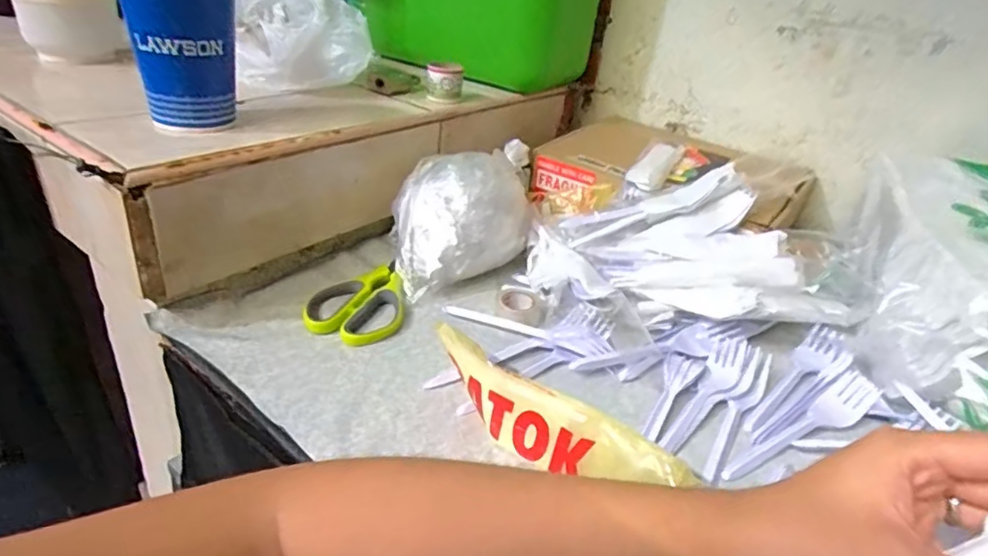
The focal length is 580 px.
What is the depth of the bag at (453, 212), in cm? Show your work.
Edges: (519, 140), (410, 302)
Actual size ≈ 17.8 cm
Size in the image = √((519 - 410)² + (302 - 140)²) = 195 px
Depth = focal length × actual size / size in the image = 580 × 17.8 / 195 = 52.9 cm
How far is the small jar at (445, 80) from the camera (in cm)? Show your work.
Edges: (445, 62), (445, 103)
Actual size ≈ 4.2 cm
Size in the image = 103 - 62 = 41 px
Depth = focal length × actual size / size in the image = 580 × 4.2 / 41 = 59.4 cm
